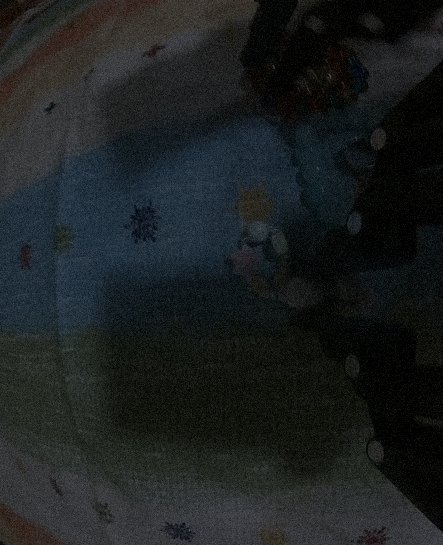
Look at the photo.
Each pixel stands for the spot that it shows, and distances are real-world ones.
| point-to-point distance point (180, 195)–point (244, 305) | 2.5 inches |
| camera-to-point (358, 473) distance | 3.7 inches |
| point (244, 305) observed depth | 4.9 inches |
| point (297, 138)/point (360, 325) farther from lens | Point (297, 138) |
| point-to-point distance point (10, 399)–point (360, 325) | 10.1 inches |
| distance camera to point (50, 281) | 6.3 inches |
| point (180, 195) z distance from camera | 5.5 inches |
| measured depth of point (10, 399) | 6.6 inches |
